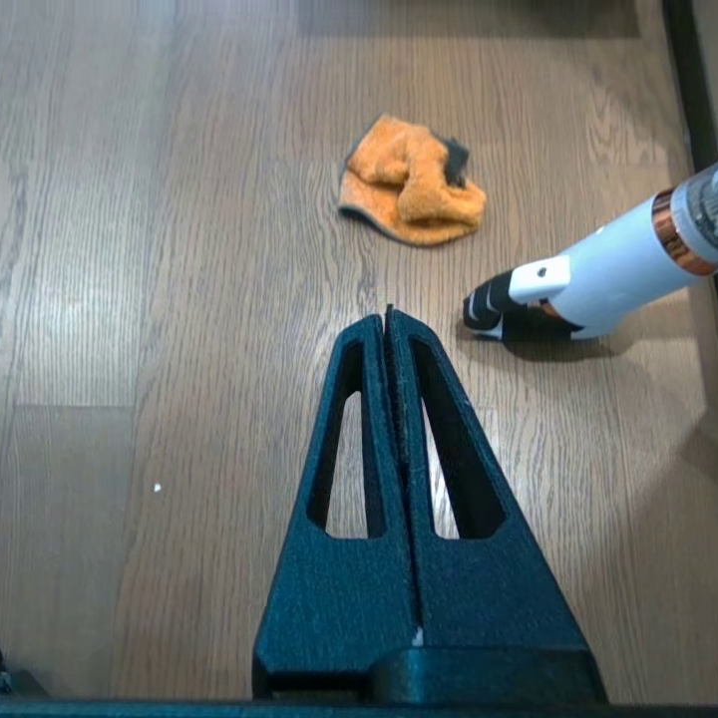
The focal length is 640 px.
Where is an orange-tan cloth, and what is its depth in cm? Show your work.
Location: (408, 190)
Endpoints: (351, 155), (482, 218)
Apparent span = sqrt((482 - 351)^2 + (218 - 155)^2) = 145 px
Real span: about 17.0 cm
Distance from the camera = focal length * real span / apparent span = 640 * 17.0 / 145 = 75.0 cm
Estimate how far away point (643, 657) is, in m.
0.60
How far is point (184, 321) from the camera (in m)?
0.71
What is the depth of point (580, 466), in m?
0.66
